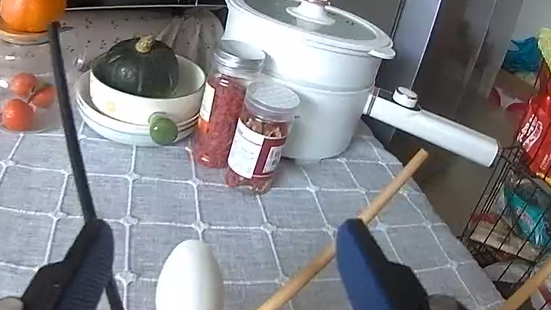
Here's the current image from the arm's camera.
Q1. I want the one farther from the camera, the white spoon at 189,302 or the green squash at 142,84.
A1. Checking the white spoon at 189,302 against the green squash at 142,84, the farther from the camera turns out to be the green squash.

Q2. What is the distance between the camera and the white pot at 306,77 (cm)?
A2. The distance from the camera to the white pot at 306,77 is 45.5 centimetres.

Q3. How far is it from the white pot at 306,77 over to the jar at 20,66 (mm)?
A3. The real-world distance between the white pot at 306,77 and the jar at 20,66 is approximately 336 millimetres.

